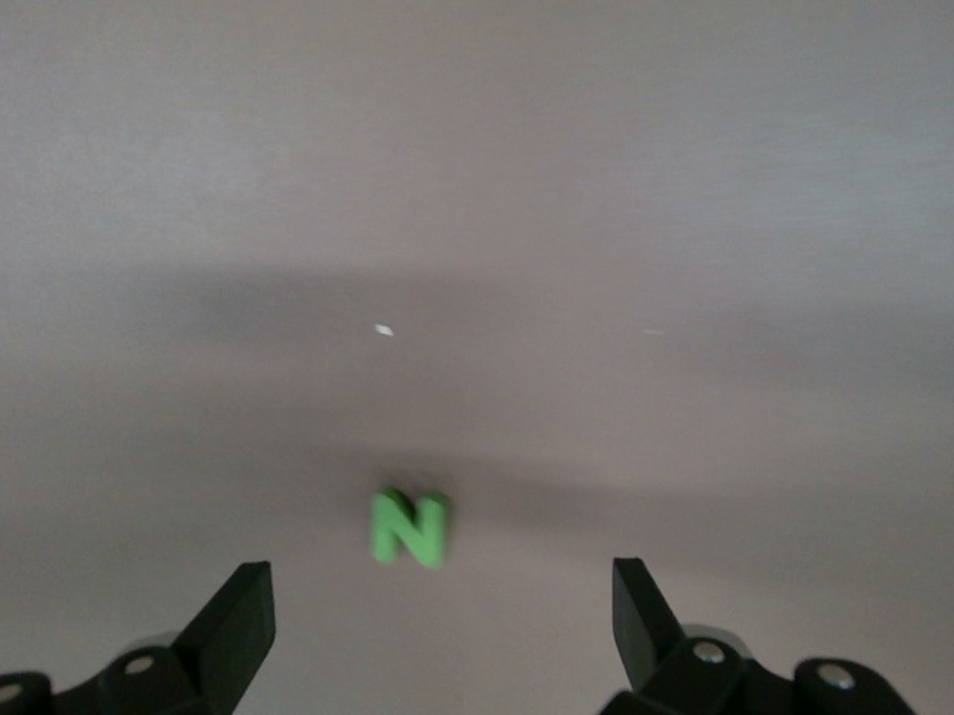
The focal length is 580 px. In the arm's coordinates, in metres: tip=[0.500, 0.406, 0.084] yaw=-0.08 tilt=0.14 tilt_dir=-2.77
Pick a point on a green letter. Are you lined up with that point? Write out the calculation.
Green letter: at (395, 525)
Where the gripper would land: (478, 462)
Offset right in the image ≈ -0.035 m
Offset up in the image ≈ -0.026 m
Image right, in the arm's axes = (cos(yaw), sin(yaw)) = (cos(-0.08), sin(-0.08)) = (0.997, -0.080)
Image up, in the arm's axes = (-sin(yaw), cos(yaw)) = (0.080, 0.997)
Move = offset right · image right + offset up · image up = -0.035 · (0.997, -0.080) + (-0.026) · (0.080, 0.997) = (-0.037, -0.023) m
Goal = tip + move = (0.500, 0.406) + (-0.037, -0.023) = (0.463, 0.383) m
Distance to move = √((-0.037)² + (-0.023)²) = 0.044 m
Lined up (within 0.02 m)? 0.044 ≥ 0.02, so no
